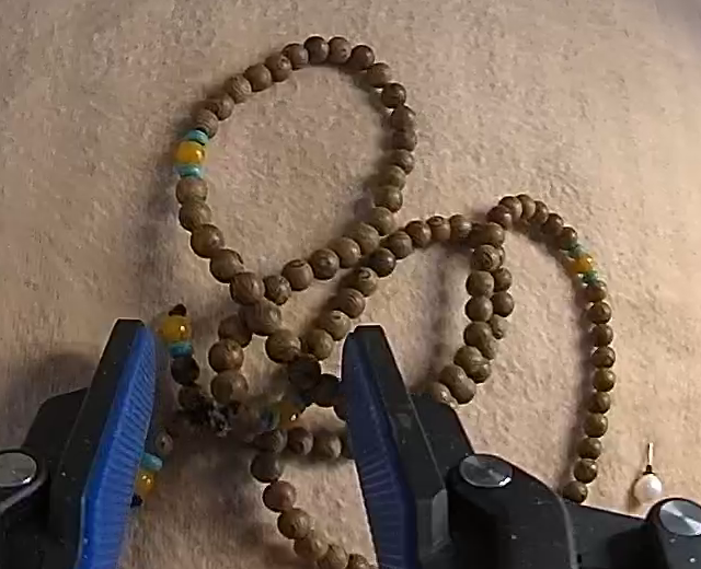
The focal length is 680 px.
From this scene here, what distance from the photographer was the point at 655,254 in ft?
0.675

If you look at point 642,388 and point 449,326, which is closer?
point 449,326

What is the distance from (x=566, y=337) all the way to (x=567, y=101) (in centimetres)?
7.5

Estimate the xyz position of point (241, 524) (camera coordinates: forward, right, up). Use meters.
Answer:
(0.132, -0.021, -0.050)

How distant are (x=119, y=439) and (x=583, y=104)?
0.177m

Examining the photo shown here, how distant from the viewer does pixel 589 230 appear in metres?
0.193

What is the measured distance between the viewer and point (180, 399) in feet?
0.424

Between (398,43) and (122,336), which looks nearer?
(122,336)

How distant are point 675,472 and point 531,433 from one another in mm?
65

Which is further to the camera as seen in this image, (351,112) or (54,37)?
(351,112)

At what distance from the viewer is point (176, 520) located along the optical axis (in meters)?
0.126

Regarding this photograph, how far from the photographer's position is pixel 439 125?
176mm

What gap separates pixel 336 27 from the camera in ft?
0.549

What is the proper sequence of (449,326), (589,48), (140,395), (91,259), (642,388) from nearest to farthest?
(140,395) → (91,259) → (449,326) → (642,388) → (589,48)

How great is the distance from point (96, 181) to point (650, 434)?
170 mm

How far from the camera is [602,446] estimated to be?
7.08 inches

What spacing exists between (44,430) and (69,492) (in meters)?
0.019

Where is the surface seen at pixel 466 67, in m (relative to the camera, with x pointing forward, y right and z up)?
(0.185, 0.034, 0.061)

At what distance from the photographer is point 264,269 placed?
0.145 metres

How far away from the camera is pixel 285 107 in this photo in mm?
155

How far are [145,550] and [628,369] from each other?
0.141m

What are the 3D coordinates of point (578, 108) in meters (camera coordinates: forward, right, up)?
(0.204, 0.075, 0.054)

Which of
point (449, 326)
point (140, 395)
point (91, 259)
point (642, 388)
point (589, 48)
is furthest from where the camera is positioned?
point (589, 48)
